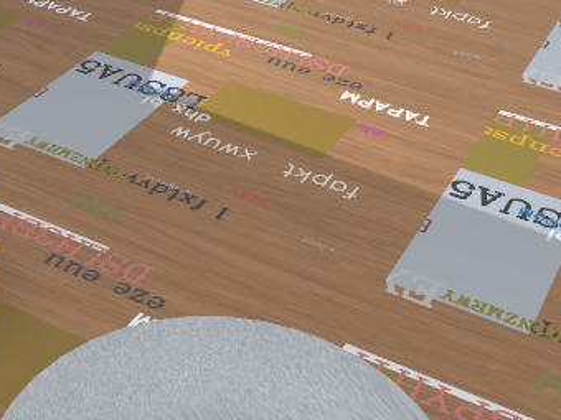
What's the distance to the surface at (198, 107) from the camera position?
[a] 1513mm
[b] 701mm
=> [b] 701mm
Give me the range from the camera to the surface at (208, 402).
[a] 843mm
[b] 470mm
=> [b] 470mm
I want the depth gap: how far behind the surface at (190, 401) is the surface at (261, 46)?
[a] 315mm
[b] 486mm
=> [a] 315mm
